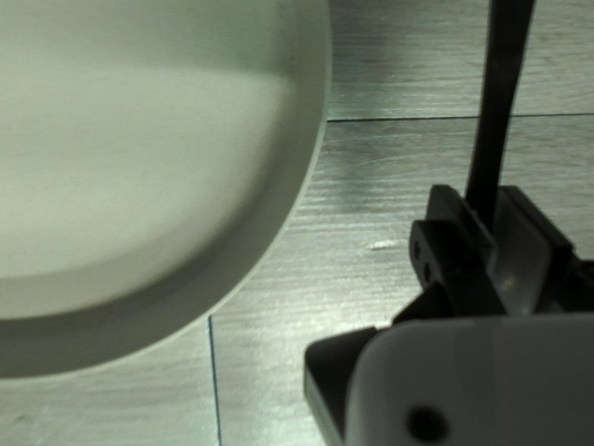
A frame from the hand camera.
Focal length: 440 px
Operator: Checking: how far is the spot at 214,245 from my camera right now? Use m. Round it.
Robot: Approximately 0.20m.
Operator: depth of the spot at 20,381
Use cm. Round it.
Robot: Around 19cm.
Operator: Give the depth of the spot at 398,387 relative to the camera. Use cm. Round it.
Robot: 7cm from the camera.
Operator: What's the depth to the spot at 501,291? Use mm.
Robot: Its depth is about 151mm.
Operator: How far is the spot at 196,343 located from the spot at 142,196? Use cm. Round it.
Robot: Best guess: 8cm.
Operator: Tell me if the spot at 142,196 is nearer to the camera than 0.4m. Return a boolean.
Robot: true
